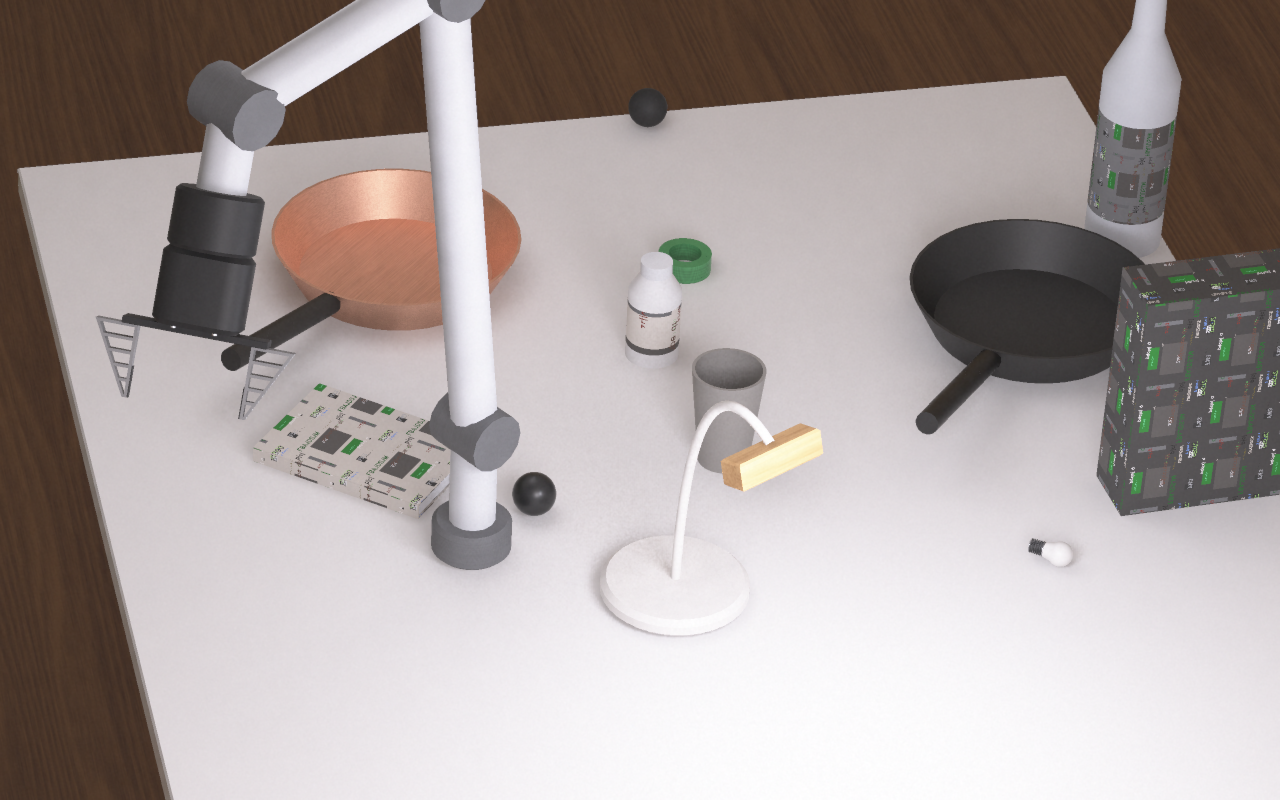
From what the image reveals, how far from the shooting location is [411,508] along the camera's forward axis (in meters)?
4.148

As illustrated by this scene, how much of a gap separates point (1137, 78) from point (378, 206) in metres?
0.750

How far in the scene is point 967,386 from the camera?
13.981 ft

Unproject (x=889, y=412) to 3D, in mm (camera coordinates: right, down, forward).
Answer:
(233, 12, 4320)

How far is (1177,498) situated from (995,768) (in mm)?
423

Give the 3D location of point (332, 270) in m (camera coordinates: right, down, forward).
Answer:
(-0.296, -0.125, 4.465)

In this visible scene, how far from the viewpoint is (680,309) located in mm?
4345

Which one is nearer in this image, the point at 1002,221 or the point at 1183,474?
the point at 1183,474

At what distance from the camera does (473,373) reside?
3978 mm

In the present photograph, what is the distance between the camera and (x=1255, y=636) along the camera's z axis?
160.10 inches

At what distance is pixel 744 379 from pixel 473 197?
456 mm

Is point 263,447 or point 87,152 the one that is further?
point 87,152

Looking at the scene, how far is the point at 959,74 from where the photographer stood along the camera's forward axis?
20.396 feet

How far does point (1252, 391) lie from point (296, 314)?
0.885 m

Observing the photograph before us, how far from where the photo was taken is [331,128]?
603.3 centimetres

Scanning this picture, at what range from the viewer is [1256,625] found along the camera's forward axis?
4.080 m

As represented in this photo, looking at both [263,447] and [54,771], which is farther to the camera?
[54,771]

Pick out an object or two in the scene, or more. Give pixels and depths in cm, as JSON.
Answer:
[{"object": "box", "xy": [1194, 384], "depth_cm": 413.6}, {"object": "pan", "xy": [370, 254], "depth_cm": 449.1}]
